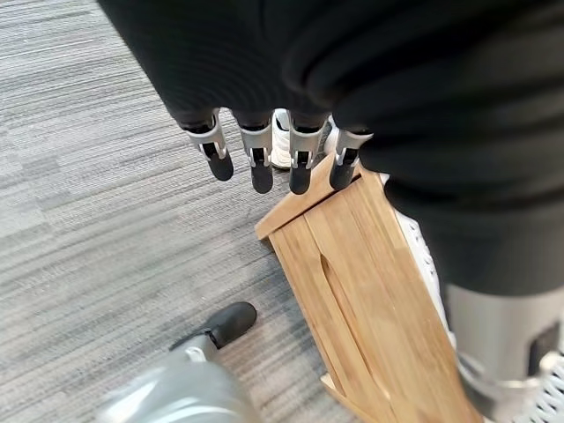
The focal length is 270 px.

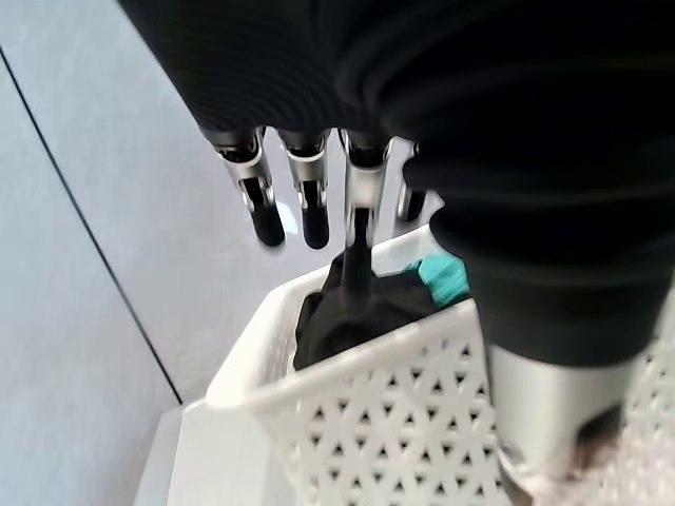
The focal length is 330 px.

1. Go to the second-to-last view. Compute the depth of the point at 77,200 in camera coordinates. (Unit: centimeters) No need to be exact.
54
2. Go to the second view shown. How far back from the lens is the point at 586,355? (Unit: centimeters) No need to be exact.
7
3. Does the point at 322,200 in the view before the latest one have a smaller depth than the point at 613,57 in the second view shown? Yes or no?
No.
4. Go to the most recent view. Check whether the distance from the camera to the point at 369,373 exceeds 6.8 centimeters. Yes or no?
Yes.
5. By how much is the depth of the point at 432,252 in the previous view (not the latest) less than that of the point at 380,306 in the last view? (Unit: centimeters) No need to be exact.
14
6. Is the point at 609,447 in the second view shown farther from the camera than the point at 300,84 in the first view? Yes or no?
Yes.
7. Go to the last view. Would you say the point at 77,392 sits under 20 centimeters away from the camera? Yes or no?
No.
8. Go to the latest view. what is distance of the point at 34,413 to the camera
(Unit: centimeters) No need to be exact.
46
